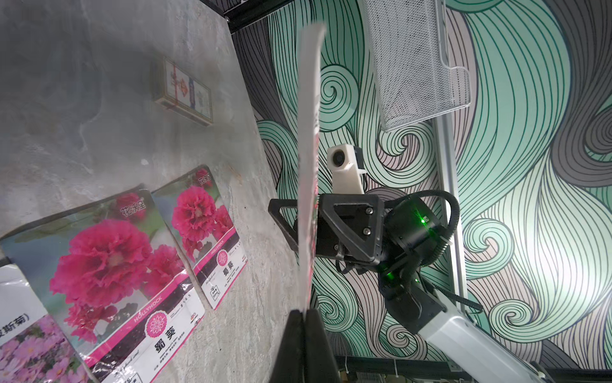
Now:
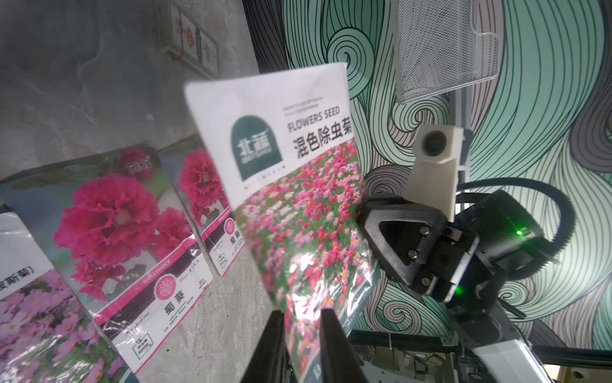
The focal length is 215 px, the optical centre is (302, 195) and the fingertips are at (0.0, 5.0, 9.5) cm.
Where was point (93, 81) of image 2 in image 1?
[93, 136]
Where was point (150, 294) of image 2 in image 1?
[140, 332]
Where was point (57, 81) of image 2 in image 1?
[61, 141]
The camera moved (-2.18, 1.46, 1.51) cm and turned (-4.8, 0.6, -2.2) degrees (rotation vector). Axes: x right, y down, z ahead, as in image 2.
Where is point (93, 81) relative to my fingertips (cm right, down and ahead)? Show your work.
In image 1: (93, 136)
Lens distortion: small, but non-square pixels can throw off triangulation
Estimated depth ≈ 18.8 cm
Right of the camera ≈ -18.3 cm
Down from the camera ≈ -9.4 cm
Offset = (right, down, depth) - fingertips = (-18.3, -9.4, 18.8) - (0.0, 5.0, 9.5) = (-18.3, -14.4, 9.3) cm
If I closed now, would that point be between the fingertips? no
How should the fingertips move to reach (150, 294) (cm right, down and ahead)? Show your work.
In image 1: (140, 332)
Lens distortion: small
Corrected for the turn = (140, 332) rotated by (4.8, -0.6, 2.2) degrees = (139, 303)
Shift in x = 139 - 150 = -11 px
Pixels from centre = 139 - 302 = -163 px
Depth = (focal length × move right - pixels from centre × move ahead) / shift = (215 × (-2.18) - (-163) × 1.51) / (-11) = (-468.7 - (-246.13)) / (-11) = -222.57 / (-11) = 20.2 cm
Right of the camera ≈ -14.3 cm
Down from the camera ≈ 8.8 cm
Offset = (right, down, depth) - fingertips = (-14.3, 8.8, 20.2) - (0.0, 5.0, 9.5) = (-14.3, 3.8, 10.7) cm
If I closed now, would that point be between the fingertips? no
